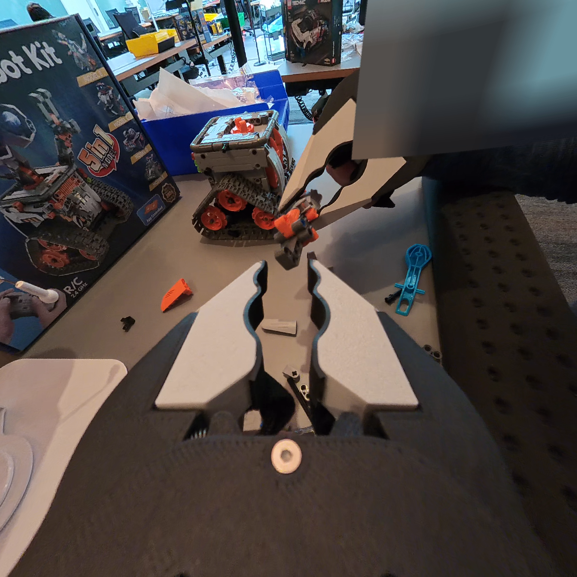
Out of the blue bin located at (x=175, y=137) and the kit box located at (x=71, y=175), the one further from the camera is the blue bin.
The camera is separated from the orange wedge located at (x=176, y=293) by 0.283 m.
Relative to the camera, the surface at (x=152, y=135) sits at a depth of 0.435 m.
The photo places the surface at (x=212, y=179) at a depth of 0.321 m.
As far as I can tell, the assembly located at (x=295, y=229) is 0.167 m from the camera.
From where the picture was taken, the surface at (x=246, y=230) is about 0.349 m away.
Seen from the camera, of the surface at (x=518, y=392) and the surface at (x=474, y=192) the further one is the surface at (x=474, y=192).
